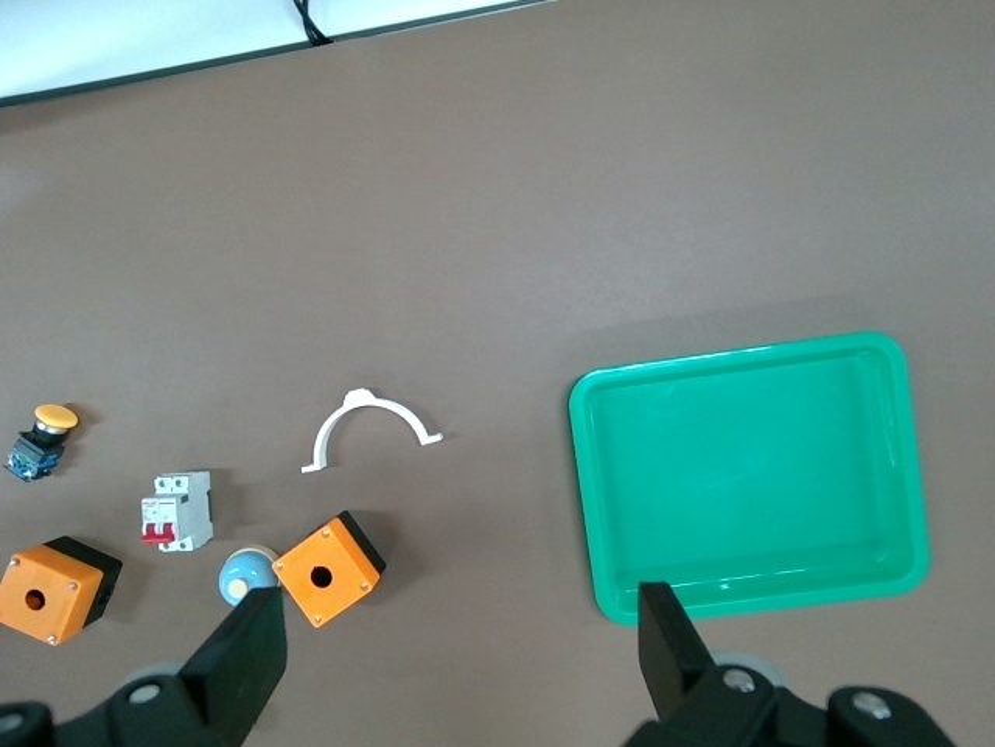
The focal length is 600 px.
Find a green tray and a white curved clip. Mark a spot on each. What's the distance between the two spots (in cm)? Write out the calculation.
Green tray: pixel (748, 475), depth ≈ 62.3 cm
White curved clip: pixel (361, 397), depth ≈ 62.8 cm
Gap across the image ≈ 41.1 cm
Depth gap = 62.8 − 62.3 = 0.5 cm
Straight-line distance = √(gap across the image² + depth gap²) = √(41.1² + 0.5²) = 41.1 cm
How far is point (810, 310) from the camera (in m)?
0.615
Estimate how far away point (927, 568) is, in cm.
58.8
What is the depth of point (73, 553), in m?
0.643
